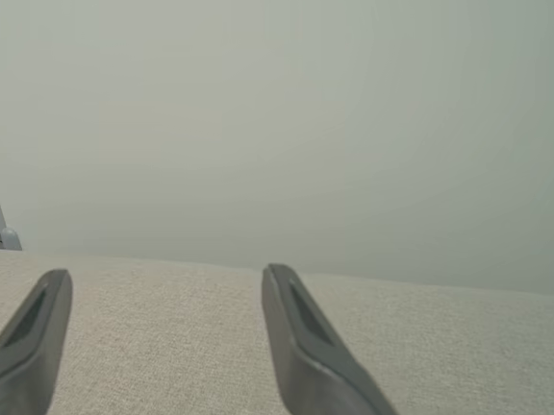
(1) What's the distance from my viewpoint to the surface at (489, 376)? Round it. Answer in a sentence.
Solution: The z-distance from the camera to the surface at (489, 376) is 0.29 m.
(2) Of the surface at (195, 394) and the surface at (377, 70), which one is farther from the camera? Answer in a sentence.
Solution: As for the surface at (377, 70) and the surface at (195, 394), the farther away is the surface at (377, 70).
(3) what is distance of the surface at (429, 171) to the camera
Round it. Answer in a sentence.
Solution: The image puts the surface at (429, 171) at a depth of 0.65 m.
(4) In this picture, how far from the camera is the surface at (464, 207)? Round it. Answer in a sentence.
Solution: The range from the camera to the surface at (464, 207) is 0.66 m.
